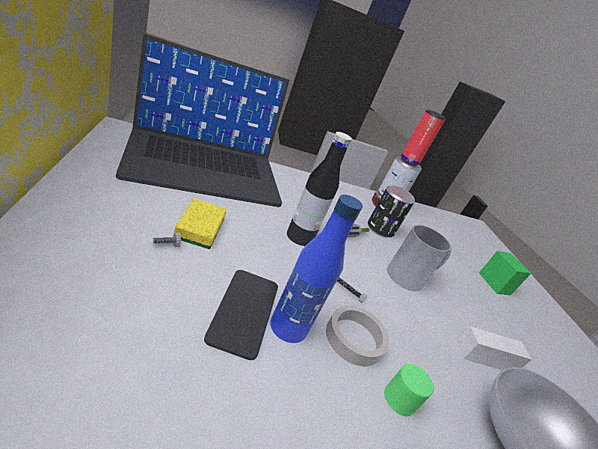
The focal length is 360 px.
### Where along the depth axis is the bottle located at (315, 274), counting from the camera?
About 17.5 inches.

### what depth is the mug located at (418, 257) at
About 27.0 inches.

### Of the two, the spot at pixel (480, 212) and the can located at (400, 175), which one is farther back?
The spot at pixel (480, 212).

### Distance between the spot at pixel (226, 91) and the mug located at (418, 257) please
About 23.5 inches.

### Report the depth value at the spot at pixel (161, 116).
About 33.9 inches.

